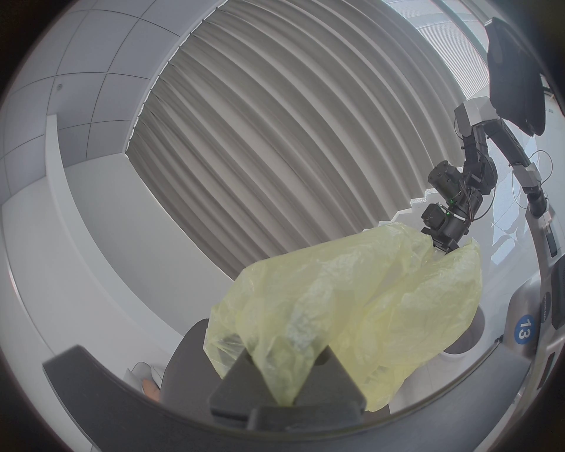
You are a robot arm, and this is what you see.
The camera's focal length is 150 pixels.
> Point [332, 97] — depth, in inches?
36.7 in
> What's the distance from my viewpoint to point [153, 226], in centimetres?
154.1 cm
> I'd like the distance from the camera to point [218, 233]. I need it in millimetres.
1760 mm
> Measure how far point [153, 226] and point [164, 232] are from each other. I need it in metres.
0.169 m
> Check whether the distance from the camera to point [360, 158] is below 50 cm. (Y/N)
N
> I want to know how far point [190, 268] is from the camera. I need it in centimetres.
168.7 cm
